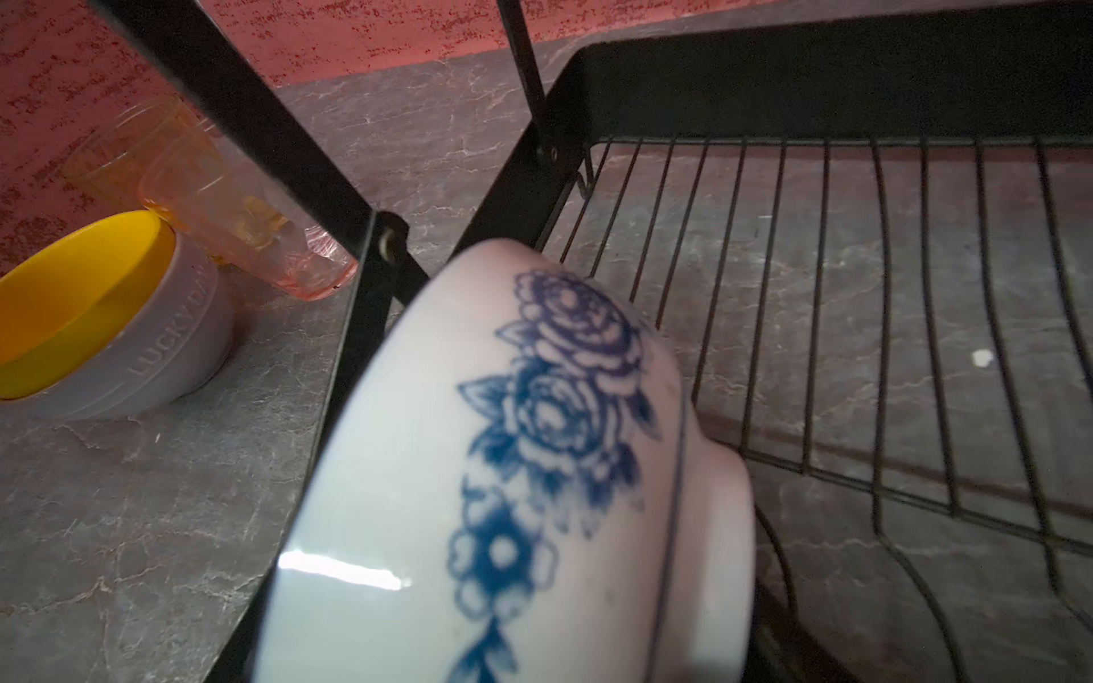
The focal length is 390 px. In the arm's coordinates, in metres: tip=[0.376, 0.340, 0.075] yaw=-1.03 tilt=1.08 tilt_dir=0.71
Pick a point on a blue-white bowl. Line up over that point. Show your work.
Blue-white bowl: pixel (502, 473)
Spot straight below the gripper: (535, 551)
Gap right in the picture ≈ 0.011 m, ignoring height (the point only appears left of the landing spot because of the viewpoint)
Gap up in the picture ≈ 0.004 m
Picture right, in the arm's axes = (cos(yaw), sin(yaw)) = (cos(-1.03), sin(-1.03)) = (0.515, -0.857)
Picture up, in the arm's axes = (-sin(yaw), cos(yaw)) = (0.857, 0.515)
Move = gap right · picture right + gap up · picture up = 0.011 · (0.515, -0.857) + 0.004 · (0.857, 0.515) = (0.009, -0.007) m
Target = tip + move = (0.376, 0.340) + (0.009, -0.007) = (0.385, 0.333) m
Length of the move = √(0.009² + (-0.007)²) = 0.011 m
Lined up to begin with (within 0.02 m)? 0.011 < 0.02, so yes
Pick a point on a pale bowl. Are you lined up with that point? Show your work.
Pale bowl: pixel (171, 354)
Spot straight below the gripper: (535, 551)
Gap right in the picture ≈ -0.209 m
Gap up in the picture ≈ 0.096 m
Picture right, in the arm's axes = (cos(yaw), sin(yaw)) = (cos(-1.03), sin(-1.03)) = (0.515, -0.857)
Picture up, in the arm's axes = (-sin(yaw), cos(yaw)) = (0.857, 0.515)
Move = gap right · picture right + gap up · picture up = -0.209 · (0.515, -0.857) + 0.096 · (0.857, 0.515) = (-0.025, 0.229) m
Target = tip + move = (0.376, 0.340) + (-0.025, 0.229) = (0.351, 0.569) m
Length of the move = √((-0.025)² + 0.229²) = 0.230 m
Lined up (within 0.02 m)? 0.230 ≥ 0.02, so no
